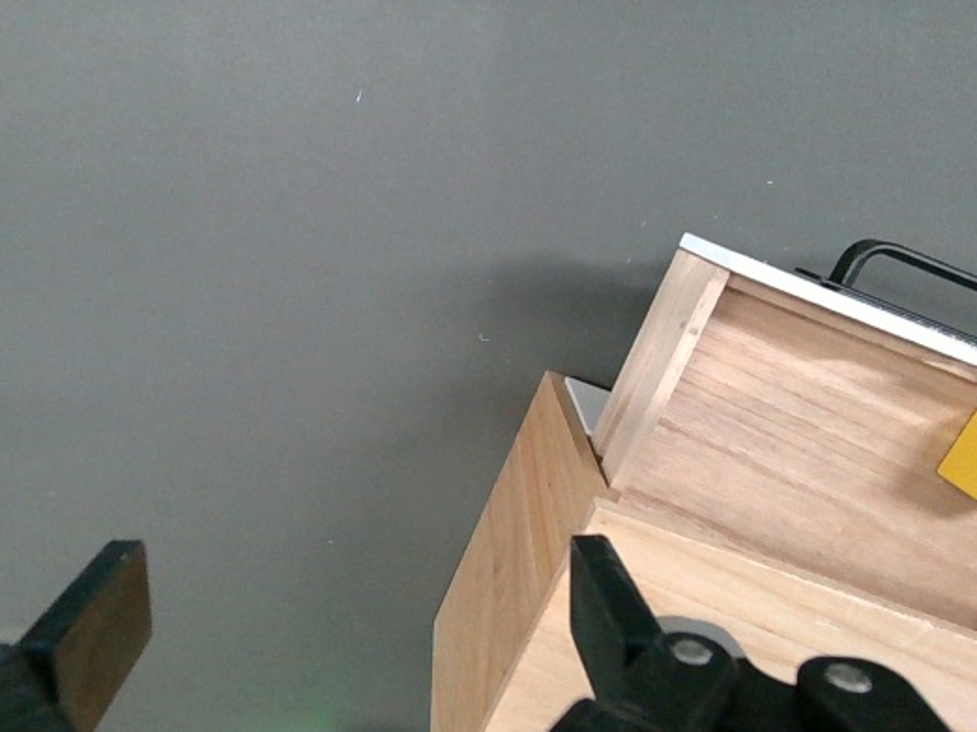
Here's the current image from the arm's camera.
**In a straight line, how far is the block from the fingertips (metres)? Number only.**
0.427

